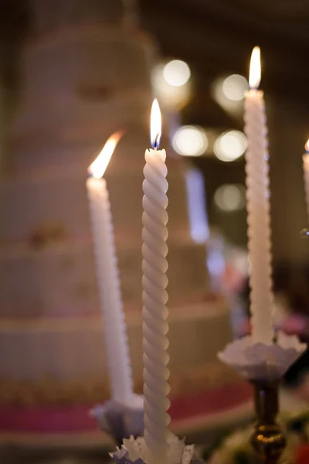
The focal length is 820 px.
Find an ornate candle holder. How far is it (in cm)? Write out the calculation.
Position in the image: (264, 386)
Edges: (259, 342), (270, 463)
Apparent size = sqrt((270 - 259)^2 + (463 - 342)^2) = 121 px
Physical size ≈ 11.0 cm
Depth = focal length * physical size / apparent size = 820 * 11.0 / 121 = 74.5 cm
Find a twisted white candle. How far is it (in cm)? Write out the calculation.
Position in the image: (156, 307)
Edges: (154, 151), (156, 462)
Apparent size = sqrt((156 - 154)^2 + (462 - 151)^2) = 311 px
Physical size ≈ 24.2 cm
Depth = focal length * physical size / apparent size = 820 * 24.2 / 311 = 63.8 cm
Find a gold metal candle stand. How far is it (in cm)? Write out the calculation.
Position in the image: (267, 422)
Edges: (264, 380), (269, 463)
Apparent size = sqrt((269 - 264)^2 + (463 - 380)^2) = 83 px
Physical size ≈ 7.6 cm
Depth = focal length * physical size / apparent size = 820 * 7.6 / 83 = 75.1 cm
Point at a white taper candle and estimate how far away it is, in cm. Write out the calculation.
Position in the image: (258, 209)
Edges: (253, 49), (263, 342)
Apparent size = sqrt((263 - 253)^2 + (342 - 49)^2) = 293 px
Physical size ≈ 26.8 cm
Depth = focal length * physical size / apparent size = 820 * 26.8 / 293 = 75.0 cm
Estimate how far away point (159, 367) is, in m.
0.642
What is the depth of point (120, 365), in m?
0.758
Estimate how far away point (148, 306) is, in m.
0.639
